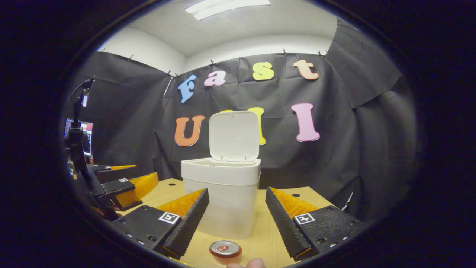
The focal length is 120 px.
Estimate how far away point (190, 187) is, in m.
0.261
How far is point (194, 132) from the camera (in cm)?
95.0
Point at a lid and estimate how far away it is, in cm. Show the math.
Location: (233, 135)
Edges: (209, 136), (259, 136)
Span in pixels = 259 - 209 = 50 px
True span ≈ 19.0 cm
Distance from the camera = focal length × true span / span in pixels = 120 × 19.0 / 50 = 45.6 cm
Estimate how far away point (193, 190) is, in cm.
25.9
